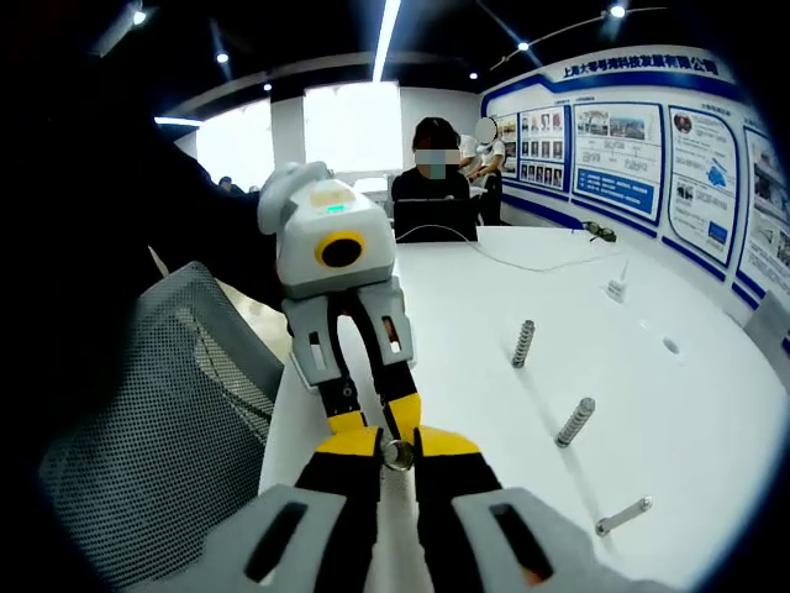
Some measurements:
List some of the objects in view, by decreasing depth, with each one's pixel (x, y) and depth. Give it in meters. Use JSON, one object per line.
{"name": "blue white poster", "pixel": [507, 125], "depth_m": 3.030}
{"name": "blue white poster", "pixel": [542, 148], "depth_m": 2.460}
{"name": "sunglasses", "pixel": [607, 235], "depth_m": 0.741}
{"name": "black laptop", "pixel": [415, 220], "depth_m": 0.645}
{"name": "metal spring", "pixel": [527, 330], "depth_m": 0.246}
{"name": "metal spring", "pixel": [585, 408], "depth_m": 0.152}
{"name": "white plastic device", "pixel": [310, 211], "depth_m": 0.126}

